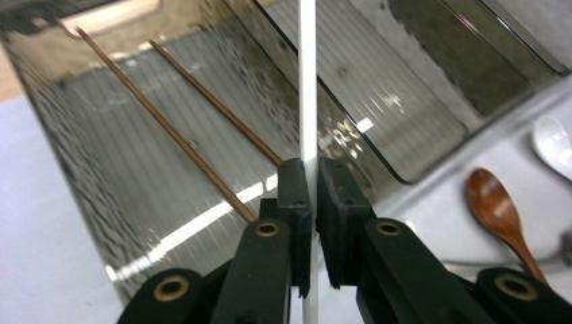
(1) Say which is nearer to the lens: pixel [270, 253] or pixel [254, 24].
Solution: Pixel [270, 253].
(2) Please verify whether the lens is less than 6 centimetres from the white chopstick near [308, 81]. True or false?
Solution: False.
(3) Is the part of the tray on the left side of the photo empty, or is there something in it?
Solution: It isn't empty, as there are two thin brown sticks in it.
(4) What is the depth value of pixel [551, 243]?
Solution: 26.9 centimetres.
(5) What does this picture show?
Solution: A black gripper holds a thin white stick above a clear ribbed tray with two brown sticks in it, with a wooden spoon and other utensils on the white surface to the right.
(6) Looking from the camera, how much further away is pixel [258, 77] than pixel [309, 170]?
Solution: 17.7 centimetres.
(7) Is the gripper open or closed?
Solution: Closed around something thin
